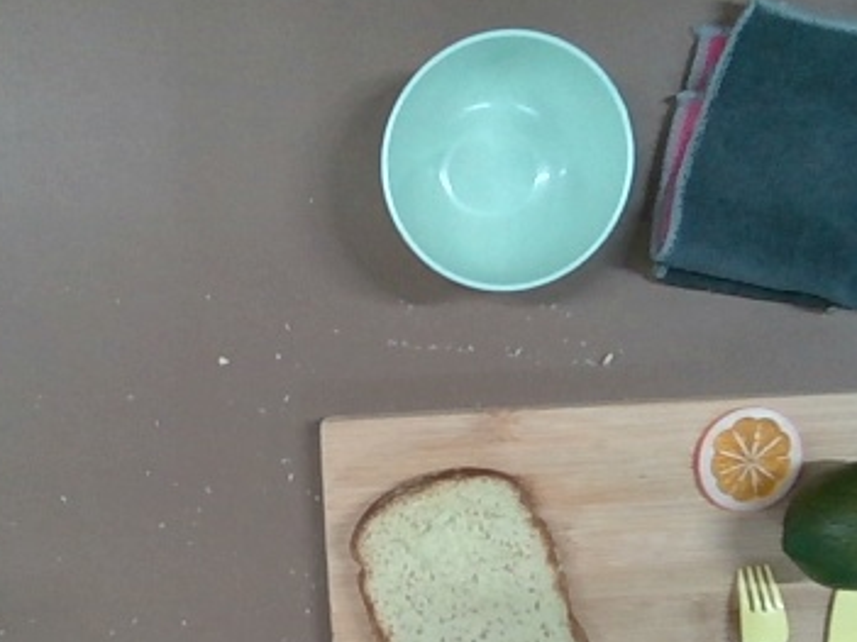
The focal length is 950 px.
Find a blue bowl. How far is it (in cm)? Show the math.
Position in the image: (506, 152)
Opposite edges: (507, 30), (507, 289)
Size in pixels = 289 - 30 = 259 px
True size ≈ 12.1 cm
Distance from the camera = focal length · true size / size in pixels = 950 · 12.1 / 259 = 44.4 cm
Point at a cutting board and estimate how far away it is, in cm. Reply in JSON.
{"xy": [648, 552], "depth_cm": 52.8}
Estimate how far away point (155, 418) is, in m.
0.530
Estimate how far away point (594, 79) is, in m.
0.443
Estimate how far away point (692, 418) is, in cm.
51.1
